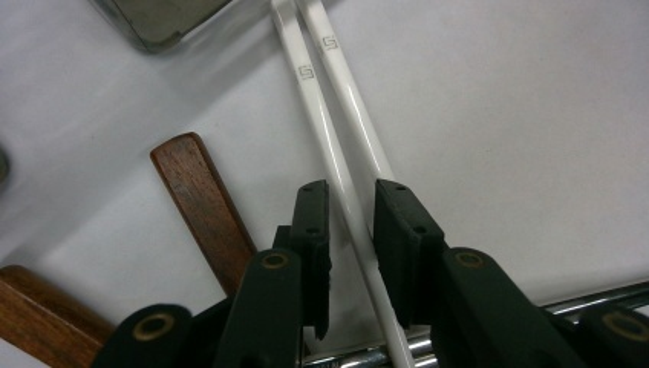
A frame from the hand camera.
Of the two, the white chopstick at x=337, y=164 and point x=548, y=155, the one nearest the camera is the white chopstick at x=337, y=164.
Between point x=75, y=266 and point x=594, y=181, the one more in the foreground is point x=75, y=266.
Of point x=580, y=46 and point x=204, y=111, the camera is closer to point x=204, y=111.
Looking through the camera, point x=283, y=23 is about 12.2 cm away.
